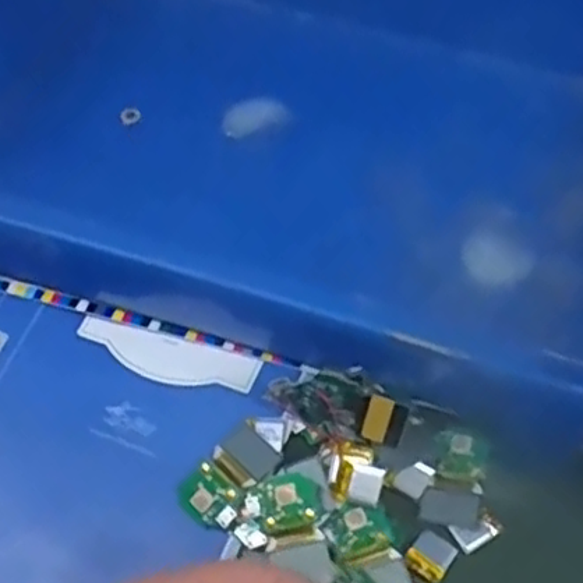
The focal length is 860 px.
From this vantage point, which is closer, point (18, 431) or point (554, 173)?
point (18, 431)

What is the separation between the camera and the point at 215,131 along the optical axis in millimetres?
387

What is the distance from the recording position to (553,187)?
37.1 centimetres

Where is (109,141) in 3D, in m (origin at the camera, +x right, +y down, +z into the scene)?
(-0.079, -0.065, 0.381)

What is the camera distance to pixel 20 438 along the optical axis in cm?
32.6

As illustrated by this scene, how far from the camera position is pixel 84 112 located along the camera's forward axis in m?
0.394

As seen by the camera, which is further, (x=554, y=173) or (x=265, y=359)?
(x=554, y=173)

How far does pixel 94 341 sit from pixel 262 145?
0.113 metres

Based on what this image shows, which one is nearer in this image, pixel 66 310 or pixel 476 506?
pixel 476 506

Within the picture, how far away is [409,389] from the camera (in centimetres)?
32.6

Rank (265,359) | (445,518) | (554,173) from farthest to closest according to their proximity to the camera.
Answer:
(554,173) → (265,359) → (445,518)

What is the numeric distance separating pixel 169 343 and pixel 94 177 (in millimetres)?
77

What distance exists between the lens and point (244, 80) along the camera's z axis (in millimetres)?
402

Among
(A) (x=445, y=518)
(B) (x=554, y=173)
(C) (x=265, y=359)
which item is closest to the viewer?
(A) (x=445, y=518)

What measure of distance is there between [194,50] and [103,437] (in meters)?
0.193

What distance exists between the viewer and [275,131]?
15.34 inches

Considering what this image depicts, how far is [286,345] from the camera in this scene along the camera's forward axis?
347 mm

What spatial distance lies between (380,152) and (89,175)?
0.414 ft

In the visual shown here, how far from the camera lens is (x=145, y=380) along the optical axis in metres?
0.339

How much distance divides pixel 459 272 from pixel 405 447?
0.244 ft

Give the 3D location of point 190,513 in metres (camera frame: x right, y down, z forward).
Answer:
(-0.037, 0.081, 0.306)

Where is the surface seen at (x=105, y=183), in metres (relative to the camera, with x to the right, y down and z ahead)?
(-0.077, -0.044, 0.360)

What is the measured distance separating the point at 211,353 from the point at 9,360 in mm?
82
